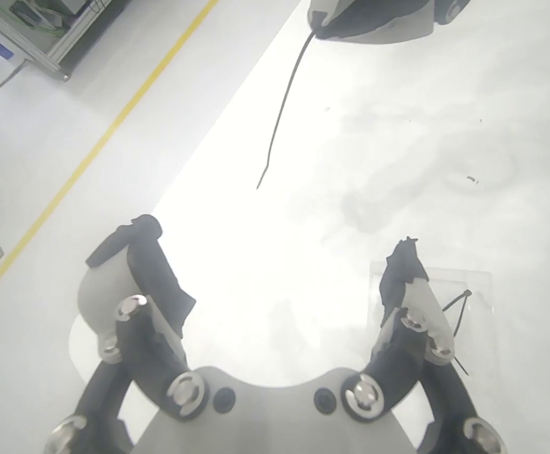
(1) Find the distance between the spot at pixel (x=154, y=108) and the camera. Give it in centimeters. Round it.
Solution: 177 cm
(2) The spot at pixel (x=401, y=271) — depth in centimeters? Round it.
Solution: 10 cm
(3) How far away from the viewer does the spot at pixel (x=315, y=96) sit in centimeters? Round it.
Solution: 37 cm
(4) Find which of the spot at pixel (x=506, y=196) and the spot at pixel (x=102, y=128) lies farther from the camera.
Solution: the spot at pixel (x=102, y=128)
(5) need distance the spot at pixel (x=154, y=108) to the spot at pixel (x=102, y=128)
Give it in centimeters. Round it.
Solution: 50 cm
(6) Camera-to-spot at pixel (x=387, y=124) range in centimeters? Round it.
Solution: 31 cm
(7) Find the real distance, not the image one, between the spot at pixel (x=506, y=196) and the spot at pixel (x=401, y=271). Give it in centimeters. Round it.
Solution: 24 cm
(8) What is the depth value of the spot at pixel (x=61, y=72) in centimeters? Round it.
Solution: 230 cm
